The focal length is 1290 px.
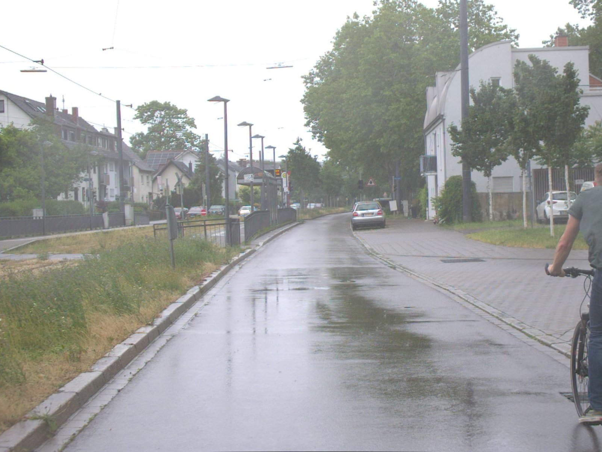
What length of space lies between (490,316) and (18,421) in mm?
9092

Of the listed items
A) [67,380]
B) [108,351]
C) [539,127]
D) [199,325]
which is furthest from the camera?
[539,127]

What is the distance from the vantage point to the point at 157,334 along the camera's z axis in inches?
543

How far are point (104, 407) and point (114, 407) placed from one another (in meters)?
0.07

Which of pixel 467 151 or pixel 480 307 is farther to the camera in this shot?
pixel 467 151

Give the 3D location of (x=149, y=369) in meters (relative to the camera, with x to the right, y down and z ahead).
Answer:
(-1.39, 1.31, 11.84)

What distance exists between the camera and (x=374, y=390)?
10540 mm

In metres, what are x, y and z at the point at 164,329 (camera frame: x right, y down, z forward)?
(-1.53, 1.16, 14.56)

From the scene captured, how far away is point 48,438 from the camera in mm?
8022

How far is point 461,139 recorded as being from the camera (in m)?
66.6

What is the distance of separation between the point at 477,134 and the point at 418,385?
48.8 meters

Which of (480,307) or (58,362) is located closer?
(58,362)

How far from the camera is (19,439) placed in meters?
7.91

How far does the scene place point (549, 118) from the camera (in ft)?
118

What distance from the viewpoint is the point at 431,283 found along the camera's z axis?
2273cm

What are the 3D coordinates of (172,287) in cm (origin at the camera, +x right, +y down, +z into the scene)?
(-198, 94, 1982)

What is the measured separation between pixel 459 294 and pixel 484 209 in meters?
42.8

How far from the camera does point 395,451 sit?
796cm

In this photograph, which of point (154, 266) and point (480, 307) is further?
point (154, 266)

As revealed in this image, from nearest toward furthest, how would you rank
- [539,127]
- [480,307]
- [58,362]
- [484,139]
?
[58,362] → [480,307] → [539,127] → [484,139]

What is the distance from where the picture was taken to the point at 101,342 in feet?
41.1

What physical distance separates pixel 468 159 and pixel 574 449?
195 ft

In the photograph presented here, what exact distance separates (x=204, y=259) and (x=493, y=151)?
111ft
